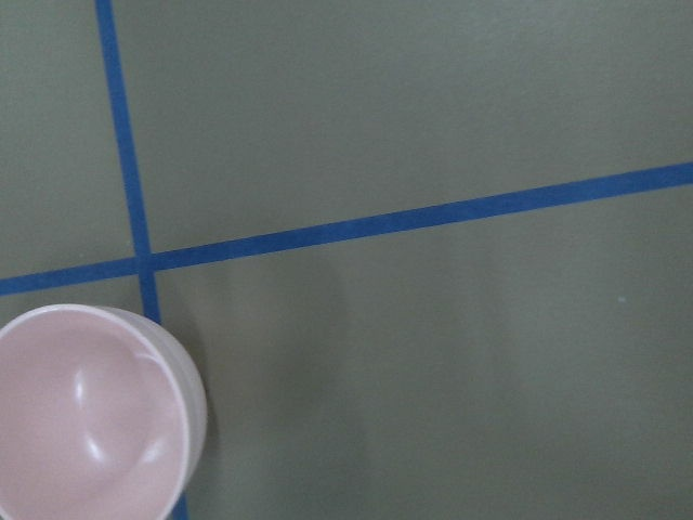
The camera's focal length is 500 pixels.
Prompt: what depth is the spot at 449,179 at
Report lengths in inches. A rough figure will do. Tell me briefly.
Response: Roughly 10 inches from the viewpoint.

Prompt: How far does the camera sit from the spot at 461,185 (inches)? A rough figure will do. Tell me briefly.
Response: Somewhere near 10 inches.

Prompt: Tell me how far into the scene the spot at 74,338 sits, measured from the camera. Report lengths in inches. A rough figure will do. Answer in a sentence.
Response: It's 10 inches away.

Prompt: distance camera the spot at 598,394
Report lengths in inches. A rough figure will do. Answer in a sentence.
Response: I'd say 10 inches.

